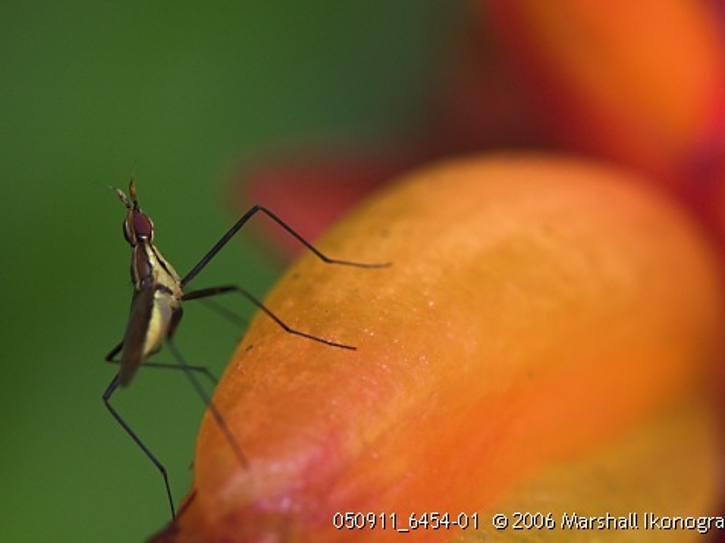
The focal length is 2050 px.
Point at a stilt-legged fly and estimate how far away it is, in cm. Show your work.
Location: (167, 311)
Edge pixels: (170, 511), (252, 208)
Apparent size = sqrt((252 - 170)**2 + (511 - 208)**2) = 314 px
True size ~ 1.4 cm
Distance = focal length * true size / apparent size = 2050 * 1.4 / 314 = 9.1 cm
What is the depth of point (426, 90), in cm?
12.4
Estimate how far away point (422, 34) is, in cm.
12.6
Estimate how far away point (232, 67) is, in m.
0.116
